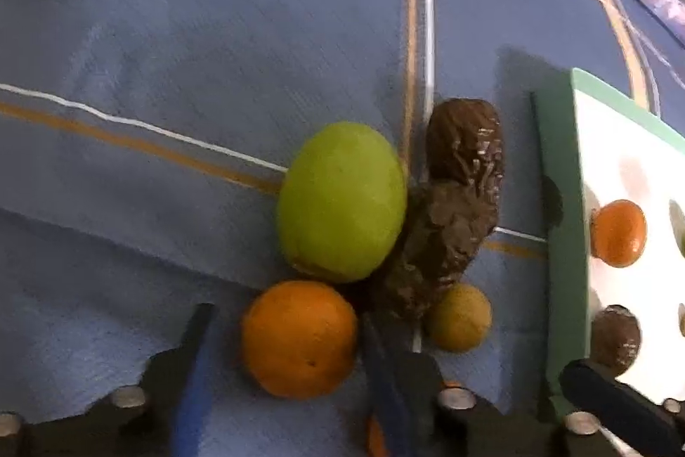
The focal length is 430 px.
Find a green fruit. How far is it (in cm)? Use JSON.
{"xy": [341, 209], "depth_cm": 11.9}
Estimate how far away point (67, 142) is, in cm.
12.8
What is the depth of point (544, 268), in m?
0.178
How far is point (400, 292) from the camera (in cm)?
12.6
